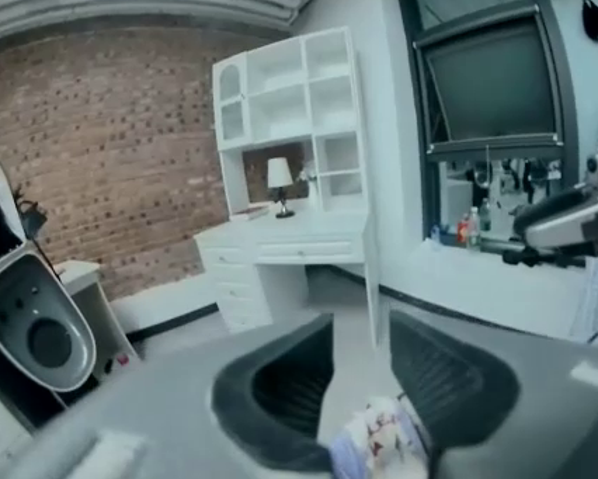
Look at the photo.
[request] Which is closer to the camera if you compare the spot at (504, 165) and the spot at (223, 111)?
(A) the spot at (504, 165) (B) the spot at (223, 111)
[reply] (A)
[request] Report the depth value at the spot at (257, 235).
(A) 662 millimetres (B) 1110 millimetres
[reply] (B)
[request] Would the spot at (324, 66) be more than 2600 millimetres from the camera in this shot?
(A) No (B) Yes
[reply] (A)
